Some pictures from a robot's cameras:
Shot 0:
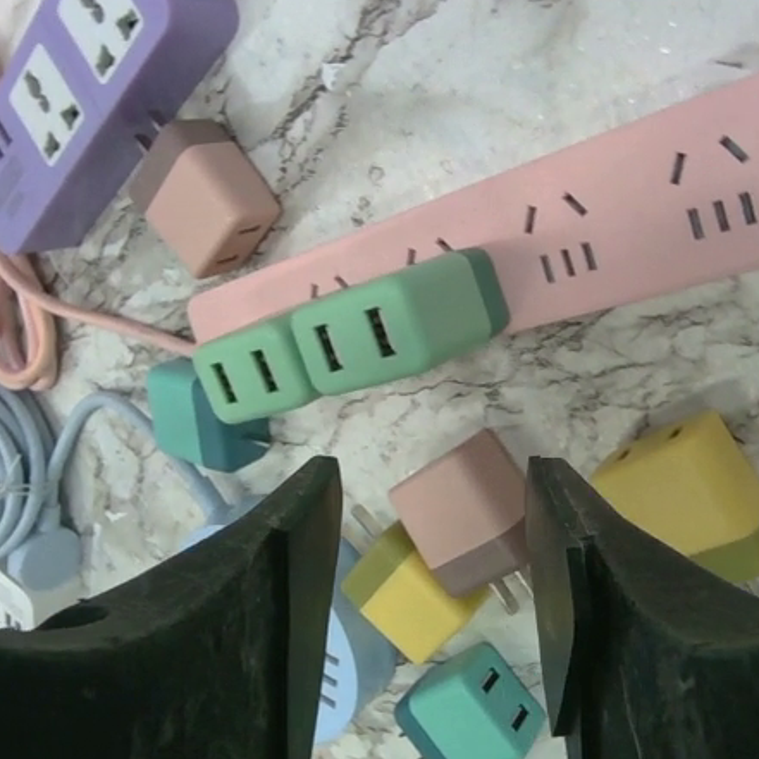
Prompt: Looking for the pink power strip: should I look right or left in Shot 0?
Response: right

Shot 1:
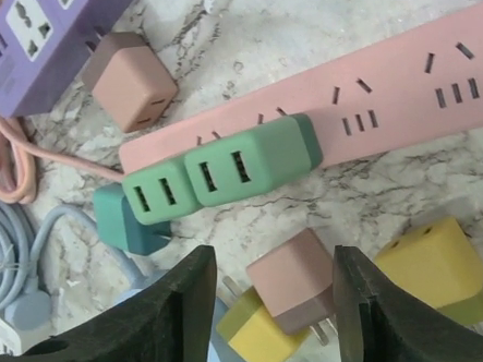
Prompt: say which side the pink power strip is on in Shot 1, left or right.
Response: right

